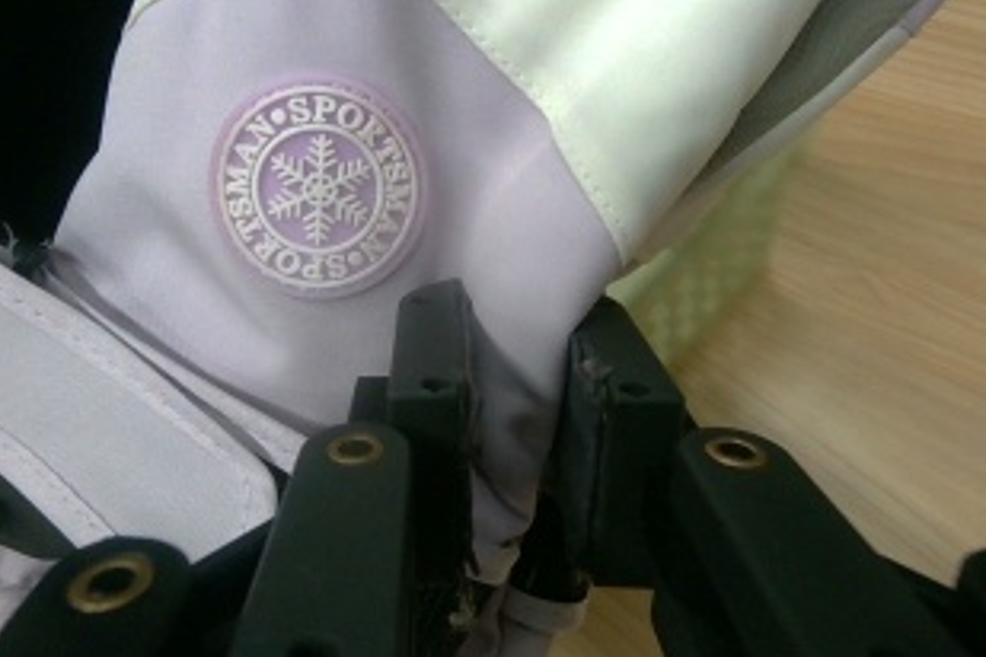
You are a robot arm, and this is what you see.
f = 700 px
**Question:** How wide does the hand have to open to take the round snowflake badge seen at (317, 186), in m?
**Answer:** That'd be about 0.03 m.

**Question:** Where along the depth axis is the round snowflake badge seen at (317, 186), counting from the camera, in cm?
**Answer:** About 9 cm.

